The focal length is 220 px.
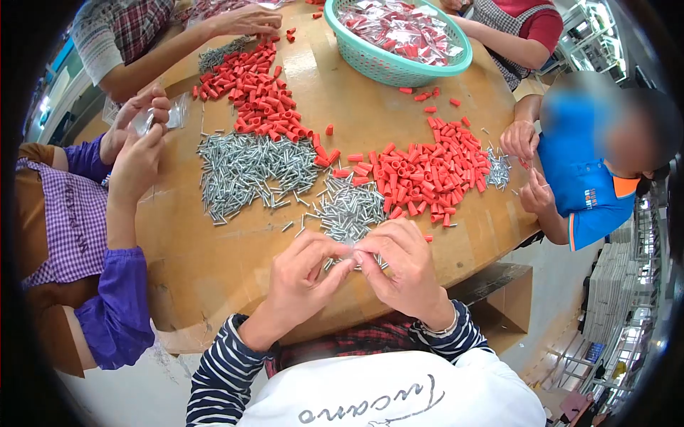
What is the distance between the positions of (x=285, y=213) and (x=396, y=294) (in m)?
0.186

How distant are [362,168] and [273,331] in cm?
25.2

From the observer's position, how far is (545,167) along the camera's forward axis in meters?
0.420

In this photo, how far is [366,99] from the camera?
34.4cm

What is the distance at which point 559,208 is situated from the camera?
15.58 inches

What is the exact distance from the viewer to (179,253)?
0.260 metres

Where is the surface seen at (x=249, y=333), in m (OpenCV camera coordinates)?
(-0.126, 0.149, 0.215)

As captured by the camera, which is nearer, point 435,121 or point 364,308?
point 364,308

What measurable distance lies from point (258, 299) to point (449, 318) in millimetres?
266

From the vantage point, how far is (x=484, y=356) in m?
0.227

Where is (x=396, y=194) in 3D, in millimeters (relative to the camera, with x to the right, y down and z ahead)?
(66, -24, 321)

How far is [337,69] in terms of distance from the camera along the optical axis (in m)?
0.342

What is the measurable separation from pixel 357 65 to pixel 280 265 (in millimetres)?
335

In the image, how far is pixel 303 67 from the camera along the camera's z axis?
0.329 meters

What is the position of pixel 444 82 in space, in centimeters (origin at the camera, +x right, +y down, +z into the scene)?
(19.7, -27.5, 38.0)

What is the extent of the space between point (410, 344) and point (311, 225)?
0.895 feet

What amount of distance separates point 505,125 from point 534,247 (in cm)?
139.5

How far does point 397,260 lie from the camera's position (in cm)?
20.8

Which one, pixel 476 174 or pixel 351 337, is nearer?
pixel 351 337

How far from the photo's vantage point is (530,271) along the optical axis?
0.693 m

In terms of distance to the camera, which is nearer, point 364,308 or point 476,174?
point 364,308
